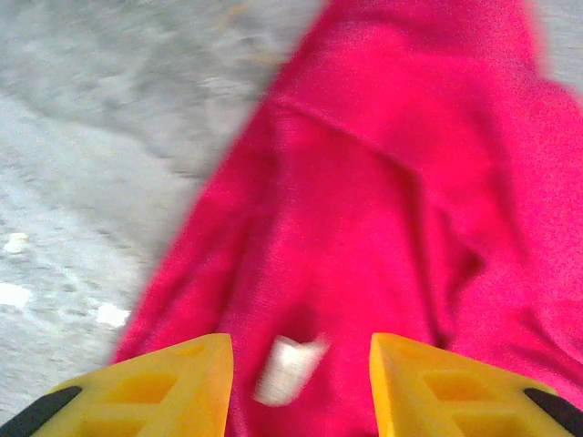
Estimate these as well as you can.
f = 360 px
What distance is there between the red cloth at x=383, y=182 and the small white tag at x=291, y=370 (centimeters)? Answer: approx. 7.7 cm
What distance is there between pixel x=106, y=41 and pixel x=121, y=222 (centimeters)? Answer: approx. 5.3 cm
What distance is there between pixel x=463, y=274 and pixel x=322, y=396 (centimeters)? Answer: approx. 7.6 cm
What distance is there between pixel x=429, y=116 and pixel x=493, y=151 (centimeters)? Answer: approx. 3.4 cm
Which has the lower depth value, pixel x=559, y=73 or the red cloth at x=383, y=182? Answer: the red cloth at x=383, y=182
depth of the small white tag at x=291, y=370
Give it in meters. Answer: approx. 0.132 m
